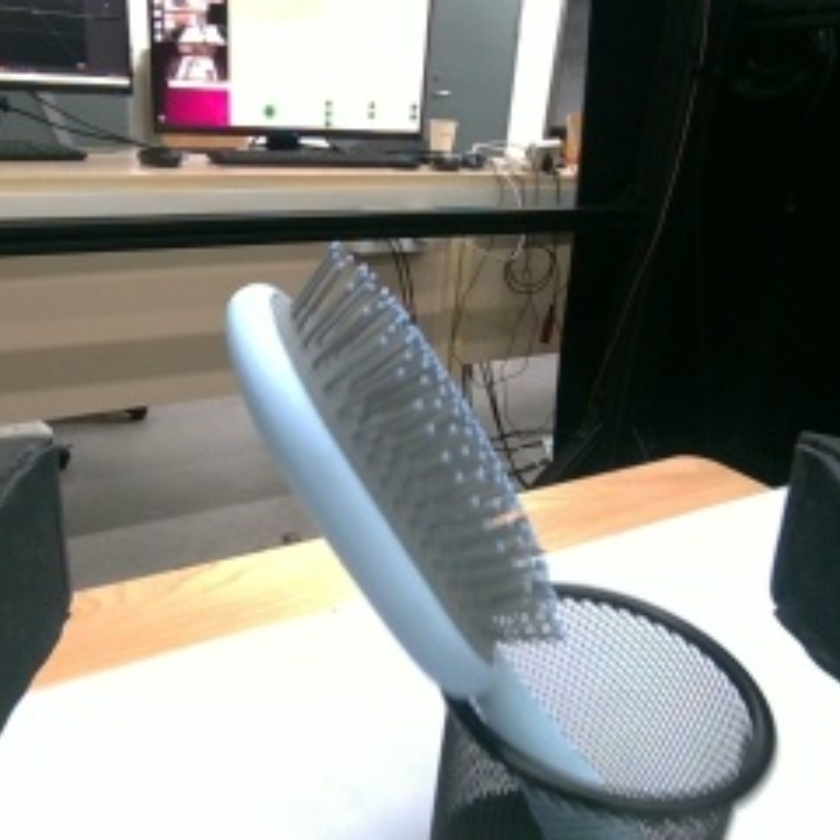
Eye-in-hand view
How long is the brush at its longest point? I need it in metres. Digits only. 0.13
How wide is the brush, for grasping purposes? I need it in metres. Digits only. 0.04
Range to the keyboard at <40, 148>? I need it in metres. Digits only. 1.43
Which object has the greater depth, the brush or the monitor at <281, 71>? monitor
